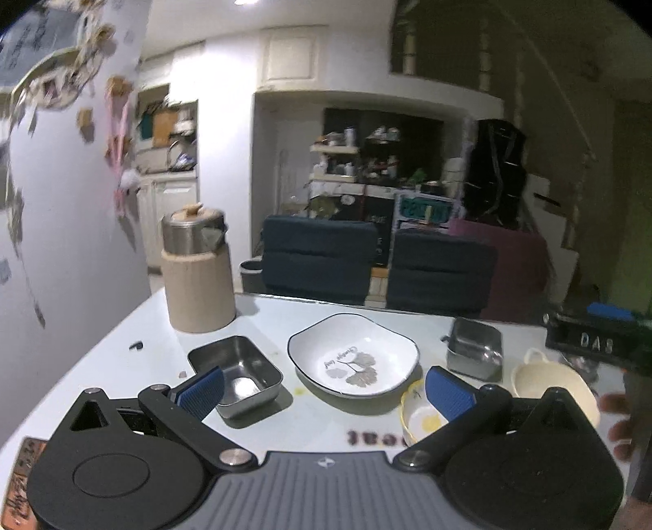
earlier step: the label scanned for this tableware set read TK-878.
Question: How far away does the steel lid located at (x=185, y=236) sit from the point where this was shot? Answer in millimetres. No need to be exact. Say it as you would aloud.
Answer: four hundred seventy-five millimetres

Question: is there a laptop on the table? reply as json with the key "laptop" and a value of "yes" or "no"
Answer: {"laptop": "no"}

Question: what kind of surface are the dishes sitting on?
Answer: they're on a white tabletop.

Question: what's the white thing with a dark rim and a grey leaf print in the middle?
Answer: it's a shallow dish or plate.

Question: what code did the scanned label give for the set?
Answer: TK-878

